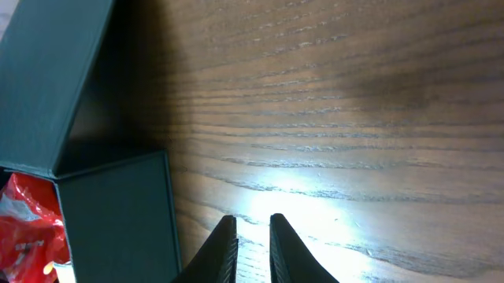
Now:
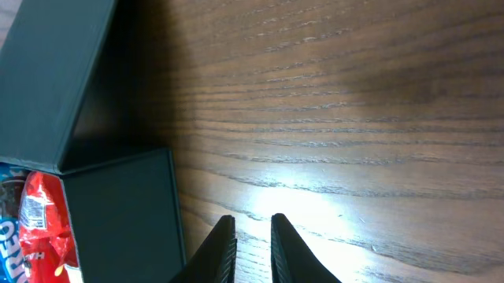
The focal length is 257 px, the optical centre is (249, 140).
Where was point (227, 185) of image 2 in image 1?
[223, 188]
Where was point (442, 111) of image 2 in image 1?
[435, 116]
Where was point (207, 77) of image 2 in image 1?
[204, 81]
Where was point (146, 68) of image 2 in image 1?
[143, 72]
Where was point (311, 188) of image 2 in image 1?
[307, 192]
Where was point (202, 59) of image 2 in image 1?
[199, 63]
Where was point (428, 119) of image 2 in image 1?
[421, 124]
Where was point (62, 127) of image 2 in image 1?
[57, 131]
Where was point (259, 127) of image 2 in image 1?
[255, 131]
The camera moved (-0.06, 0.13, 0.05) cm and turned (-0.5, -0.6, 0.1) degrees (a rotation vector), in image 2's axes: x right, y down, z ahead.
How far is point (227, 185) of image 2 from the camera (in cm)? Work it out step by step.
Match in image 1: (223, 188)
Lens distortion: small
With the camera's turn undone = (223, 188) rotated by (0.5, 0.6, -0.1) degrees = (226, 186)
Disparity in x = 226 − 227 = -1 px, too small to triangulate
Depth ≈ 18.3 cm
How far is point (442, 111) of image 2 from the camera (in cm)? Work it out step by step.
Match in image 1: (435, 116)
Lens distortion: small
With the camera's turn undone = (435, 116) rotated by (0.5, 0.6, -0.1) degrees = (439, 113)
Disparity in x = 439 − 442 = -3 px, too small to triangulate
Depth ≈ 11.3 cm
